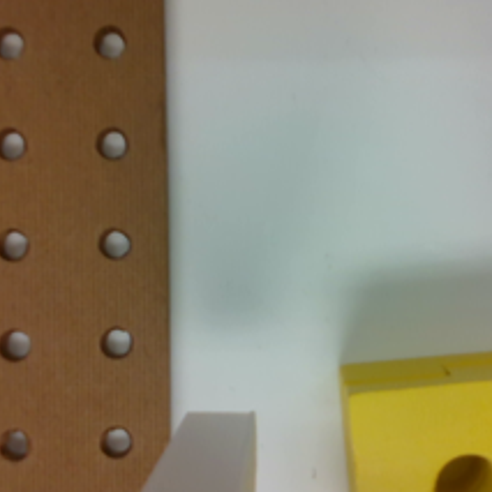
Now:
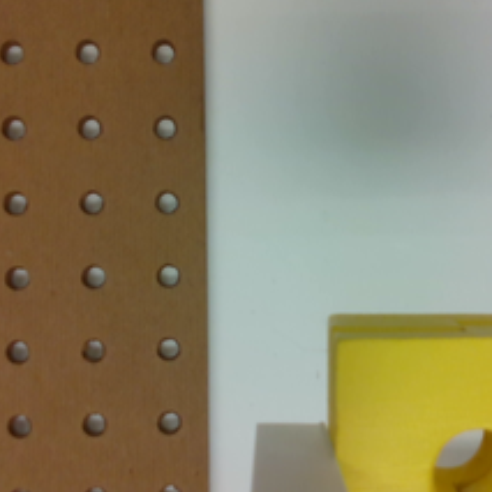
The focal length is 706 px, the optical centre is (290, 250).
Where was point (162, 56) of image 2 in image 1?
[109, 48]
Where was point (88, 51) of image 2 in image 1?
[10, 42]
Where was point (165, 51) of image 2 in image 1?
[112, 41]
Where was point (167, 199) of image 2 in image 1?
[115, 240]
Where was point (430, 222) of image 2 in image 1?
[468, 269]
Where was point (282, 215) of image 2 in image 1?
[270, 260]
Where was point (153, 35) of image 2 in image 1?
[96, 19]
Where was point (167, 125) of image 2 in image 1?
[115, 141]
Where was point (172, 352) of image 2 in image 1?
[122, 444]
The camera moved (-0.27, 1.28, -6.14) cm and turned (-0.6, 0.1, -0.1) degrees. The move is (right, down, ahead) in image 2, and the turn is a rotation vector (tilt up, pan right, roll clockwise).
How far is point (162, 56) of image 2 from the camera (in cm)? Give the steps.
Same point in image 1: (109, 48)
Lens distortion: small
With the camera's turn undone = (109, 48) rotated by (0.6, -0.1, 0.1) degrees = (107, 40)
Disparity in x = 107 - 162 = -55 px
Pixels from centre = 107 - 290 = -183 px
Depth = (focal length * move right - pixels from centre * move ahead) / disparity = (706 * (-0.27) - (-183) * (-6.14)) / (-55) = (-190.62 - 1123.62) / (-55) = -1314.24 / (-55) = 23.9 cm
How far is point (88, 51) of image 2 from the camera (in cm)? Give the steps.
Same point in image 1: (10, 42)
Lens distortion: small
With the camera's turn undone = (10, 42) rotated by (0.6, -0.1, 0.1) degrees = (8, 33)
Disparity in x = 8 - 88 = -80 px
Pixels from centre = 8 - 290 = -282 px
Depth = (focal length * move right - pixels from centre * move ahead) / disparity = (706 * (-0.27) - (-282) * (-6.14)) / (-80) = (-190.62 - 1731.48) / (-80) = -1922.1 / (-80) = 24.0 cm
